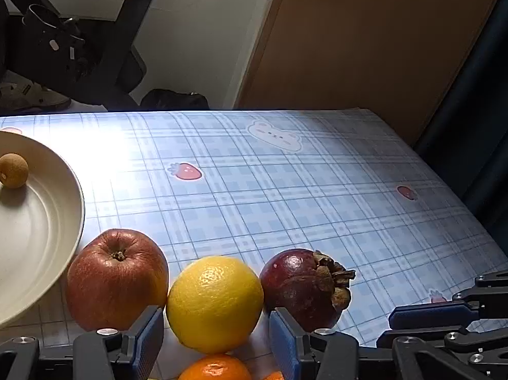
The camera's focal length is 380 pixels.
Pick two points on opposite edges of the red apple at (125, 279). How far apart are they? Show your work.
True size ≈ 5.7 cm
Endpoints: (66, 278), (168, 280)
Size in pixels = √((168 - 66)² + (280 - 278)²) = 102 px
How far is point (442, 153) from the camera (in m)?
0.571
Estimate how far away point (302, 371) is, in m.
0.099
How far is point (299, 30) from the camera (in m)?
0.492
